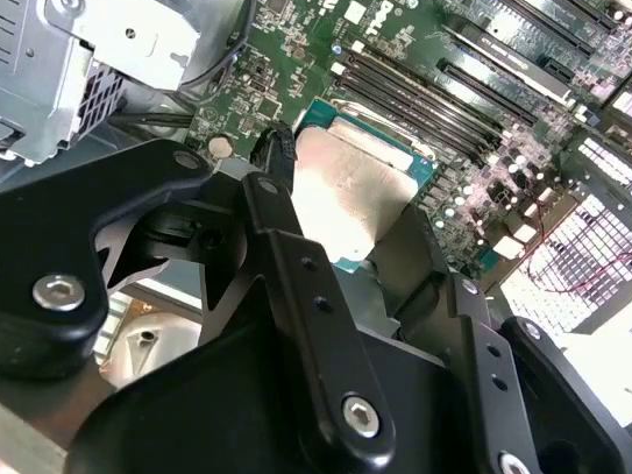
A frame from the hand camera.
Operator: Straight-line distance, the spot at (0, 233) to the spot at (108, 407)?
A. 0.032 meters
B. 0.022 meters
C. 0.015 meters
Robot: A.
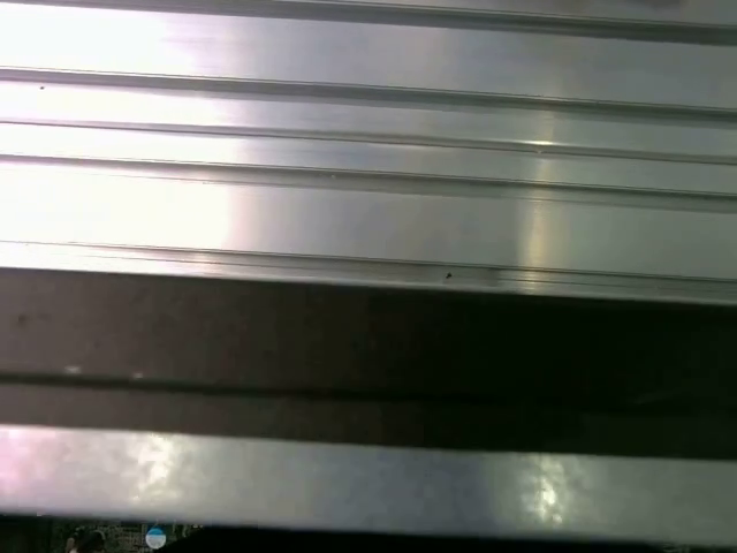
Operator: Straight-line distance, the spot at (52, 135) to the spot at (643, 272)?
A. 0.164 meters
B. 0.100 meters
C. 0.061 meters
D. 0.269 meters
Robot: D.
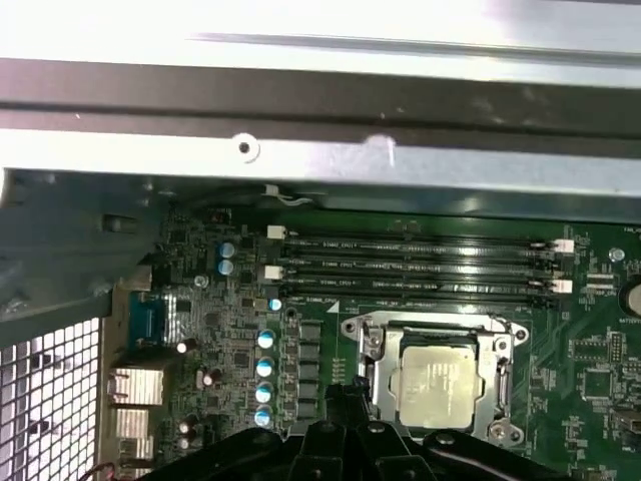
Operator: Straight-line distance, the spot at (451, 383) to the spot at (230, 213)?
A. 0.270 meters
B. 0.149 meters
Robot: B.
